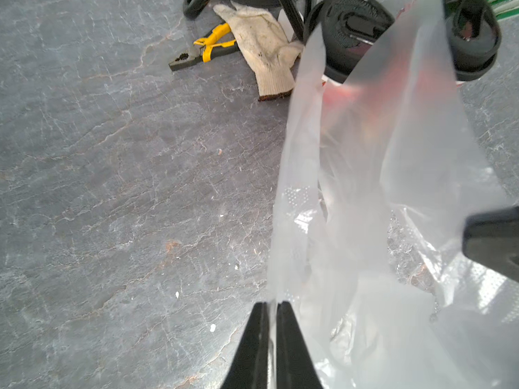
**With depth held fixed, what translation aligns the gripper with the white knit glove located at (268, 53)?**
0.0 in left, 3.8 in up

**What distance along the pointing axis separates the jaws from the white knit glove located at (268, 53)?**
Approximately 14.9 in

